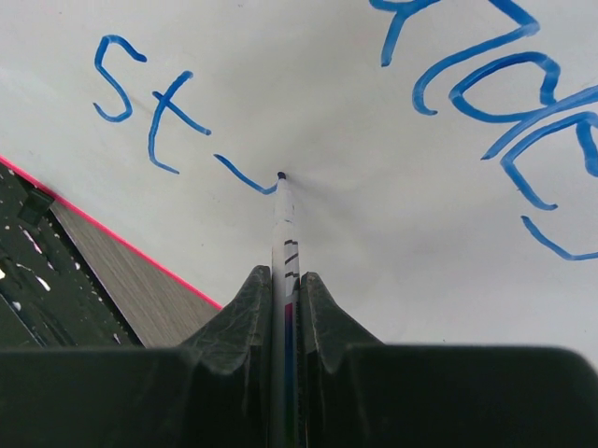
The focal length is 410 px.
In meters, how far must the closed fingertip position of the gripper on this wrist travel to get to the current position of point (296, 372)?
0.050

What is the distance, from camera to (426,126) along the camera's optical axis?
0.144 metres

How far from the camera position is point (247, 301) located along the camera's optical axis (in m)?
0.106

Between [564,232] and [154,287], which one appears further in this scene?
[154,287]

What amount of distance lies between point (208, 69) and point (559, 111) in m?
0.124

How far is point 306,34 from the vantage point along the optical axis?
13.7 centimetres

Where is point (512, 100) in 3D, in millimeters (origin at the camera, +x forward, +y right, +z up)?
(127, 67, 39)

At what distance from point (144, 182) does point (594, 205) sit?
0.207 metres

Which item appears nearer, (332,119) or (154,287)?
(332,119)

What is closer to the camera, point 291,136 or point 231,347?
point 231,347

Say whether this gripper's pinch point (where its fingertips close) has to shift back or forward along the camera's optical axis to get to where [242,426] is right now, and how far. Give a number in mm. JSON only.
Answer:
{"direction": "back", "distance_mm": 87}

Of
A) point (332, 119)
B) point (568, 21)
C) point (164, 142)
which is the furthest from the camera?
point (164, 142)

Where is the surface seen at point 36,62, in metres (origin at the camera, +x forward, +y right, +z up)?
(0.189, -0.124, 0.077)

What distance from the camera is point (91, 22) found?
164 millimetres

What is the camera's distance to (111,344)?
324mm

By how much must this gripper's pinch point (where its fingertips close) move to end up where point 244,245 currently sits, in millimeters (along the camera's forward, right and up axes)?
(83, -27, 7)

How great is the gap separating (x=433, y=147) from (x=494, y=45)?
0.039m

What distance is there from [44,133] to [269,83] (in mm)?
150

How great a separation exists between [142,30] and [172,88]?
24 millimetres

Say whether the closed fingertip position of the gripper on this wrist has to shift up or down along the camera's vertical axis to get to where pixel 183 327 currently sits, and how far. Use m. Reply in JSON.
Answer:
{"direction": "down", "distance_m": 0.065}

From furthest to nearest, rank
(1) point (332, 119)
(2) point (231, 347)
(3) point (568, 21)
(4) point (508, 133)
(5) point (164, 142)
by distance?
(5) point (164, 142) → (1) point (332, 119) → (4) point (508, 133) → (3) point (568, 21) → (2) point (231, 347)

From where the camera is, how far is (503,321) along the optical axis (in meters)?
0.199

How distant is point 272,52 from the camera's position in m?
0.146

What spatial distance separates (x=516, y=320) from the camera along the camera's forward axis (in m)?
0.195

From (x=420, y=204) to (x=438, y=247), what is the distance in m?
0.025

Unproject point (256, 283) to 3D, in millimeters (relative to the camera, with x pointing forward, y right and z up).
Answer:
(123, -13, -18)

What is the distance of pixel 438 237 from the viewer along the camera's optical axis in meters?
0.177
